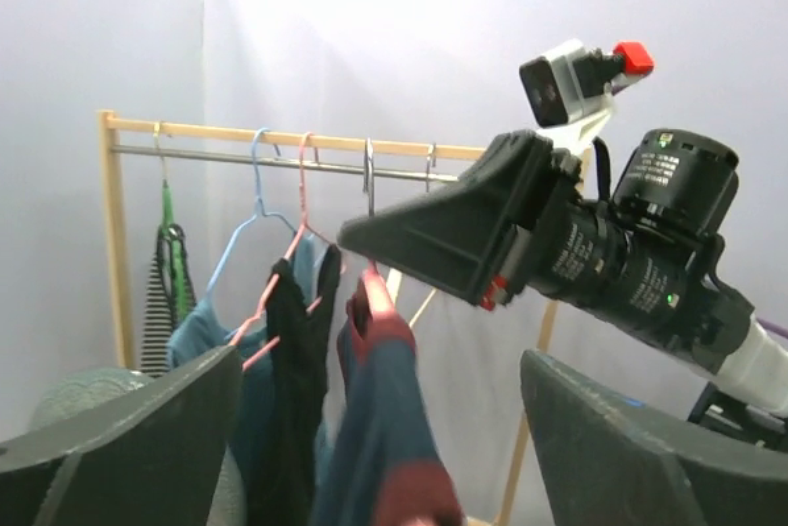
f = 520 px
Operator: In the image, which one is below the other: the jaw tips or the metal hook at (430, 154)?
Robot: the jaw tips
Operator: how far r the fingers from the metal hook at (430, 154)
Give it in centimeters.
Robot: 44.9 cm
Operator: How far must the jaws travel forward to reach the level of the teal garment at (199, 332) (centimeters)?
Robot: 22.6 cm
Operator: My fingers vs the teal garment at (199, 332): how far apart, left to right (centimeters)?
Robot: 18.8 cm left
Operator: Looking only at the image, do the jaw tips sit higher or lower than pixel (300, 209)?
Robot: lower
